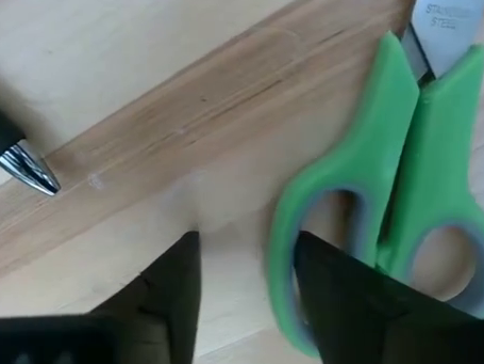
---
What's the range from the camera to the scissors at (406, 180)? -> 9.7 cm
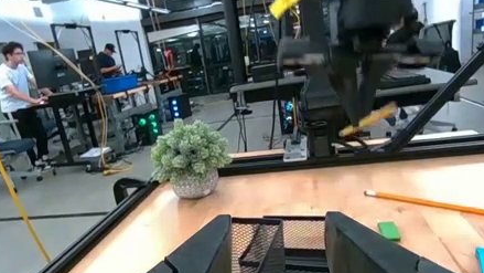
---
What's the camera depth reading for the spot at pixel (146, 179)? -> 75.8 cm
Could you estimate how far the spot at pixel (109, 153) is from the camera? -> 442.8 cm
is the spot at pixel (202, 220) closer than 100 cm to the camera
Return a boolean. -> true
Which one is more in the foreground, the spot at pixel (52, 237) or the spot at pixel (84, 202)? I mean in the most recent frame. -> the spot at pixel (52, 237)
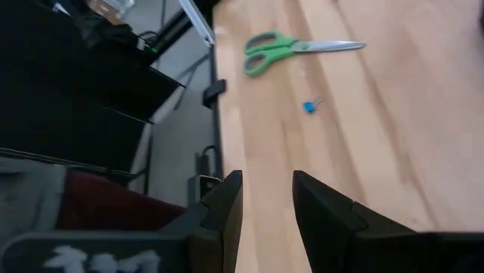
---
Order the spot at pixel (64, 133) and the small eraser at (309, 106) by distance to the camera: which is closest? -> the small eraser at (309, 106)
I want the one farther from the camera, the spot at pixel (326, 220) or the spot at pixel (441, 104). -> the spot at pixel (441, 104)
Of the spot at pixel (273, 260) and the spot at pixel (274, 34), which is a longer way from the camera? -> the spot at pixel (274, 34)
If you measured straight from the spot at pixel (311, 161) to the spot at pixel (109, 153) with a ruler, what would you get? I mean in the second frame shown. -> 409.7 cm
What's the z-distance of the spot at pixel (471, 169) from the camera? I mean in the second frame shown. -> 61.8 cm
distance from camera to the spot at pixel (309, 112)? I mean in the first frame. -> 9.5 cm
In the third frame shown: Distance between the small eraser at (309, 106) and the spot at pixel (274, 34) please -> 14.9 cm
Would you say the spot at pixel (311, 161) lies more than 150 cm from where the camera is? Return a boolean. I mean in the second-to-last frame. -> false
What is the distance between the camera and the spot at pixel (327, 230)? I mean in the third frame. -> 7.0 cm
